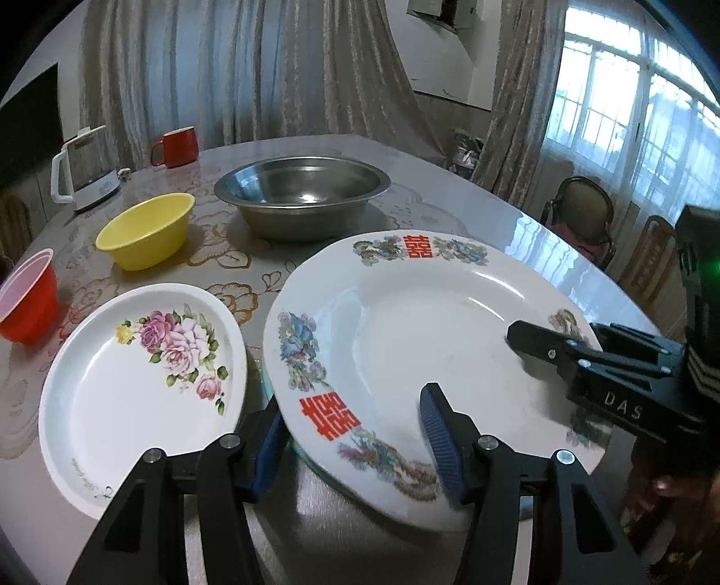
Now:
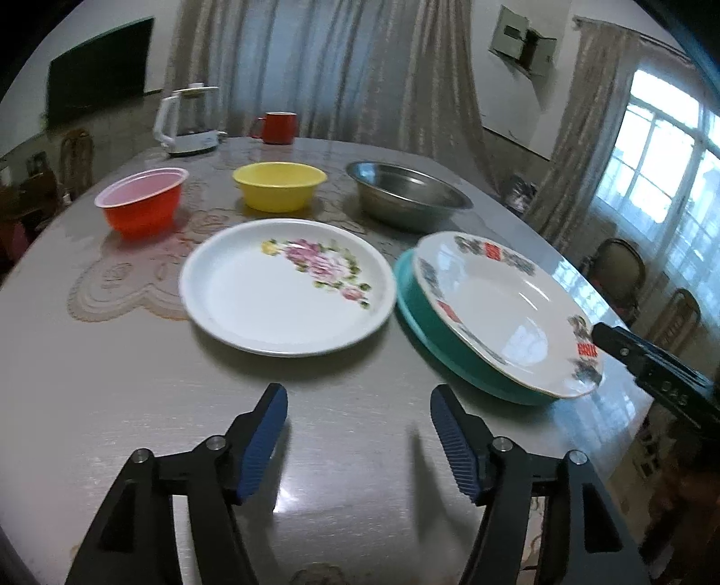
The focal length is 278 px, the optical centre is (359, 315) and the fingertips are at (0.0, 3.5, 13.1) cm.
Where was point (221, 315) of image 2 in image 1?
[82, 447]
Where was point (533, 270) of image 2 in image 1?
[484, 255]
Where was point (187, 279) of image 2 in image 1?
[46, 411]
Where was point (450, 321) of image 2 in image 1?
[319, 441]
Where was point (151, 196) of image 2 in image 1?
[24, 297]
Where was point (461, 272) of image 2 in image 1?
[367, 301]
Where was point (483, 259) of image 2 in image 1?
[404, 264]
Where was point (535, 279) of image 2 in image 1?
[489, 267]
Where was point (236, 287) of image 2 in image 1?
[93, 403]
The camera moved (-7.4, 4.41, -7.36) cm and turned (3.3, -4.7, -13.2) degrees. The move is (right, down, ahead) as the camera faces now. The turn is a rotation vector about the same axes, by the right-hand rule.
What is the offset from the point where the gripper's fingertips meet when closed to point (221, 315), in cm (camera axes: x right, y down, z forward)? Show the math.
In image 1: (82, 447)
Lens distortion: too large to triangulate
Depth by eye: about 16.5 cm
Right of the camera: about -9.0 cm
Down from the camera: about 0.0 cm
From the fingertips = (right, down, depth) - fingertips = (-9.0, 0.0, 16.5) - (0.0, 3.5, 13.1) = (-9.0, -3.5, 3.4) cm
Would the fingertips close on that exact spot? no
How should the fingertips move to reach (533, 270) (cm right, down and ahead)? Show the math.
In image 1: (484, 255)
Lens distortion: too large to triangulate
Depth by eye: about 25.4 cm
Right of the camera: about 18.8 cm
Down from the camera: about -4.9 cm
From the fingertips = (right, down, depth) - fingertips = (18.8, -4.9, 25.4) - (0.0, 3.5, 13.1) = (18.8, -8.4, 12.3) cm
Would the fingertips close on that exact spot? no
